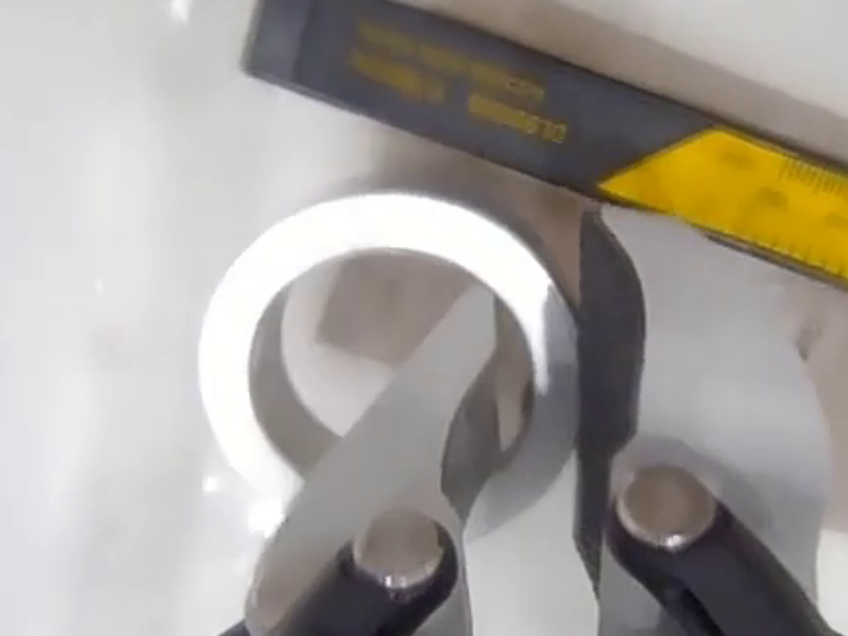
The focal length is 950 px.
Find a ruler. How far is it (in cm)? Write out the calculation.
Location: (338, 42)
Endpoints: (780, 261), (818, 156)
Span in pixels = √((818 - 780)² + (261 - 156)²) = 112 px
Physical span ≈ 1.5 cm
Depth = focal length · physical span / span in pixels = 950 · 1.5 / 112 = 12.7 cm
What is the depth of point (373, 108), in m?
0.13
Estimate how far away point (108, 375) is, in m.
0.15
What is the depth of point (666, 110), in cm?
12.5
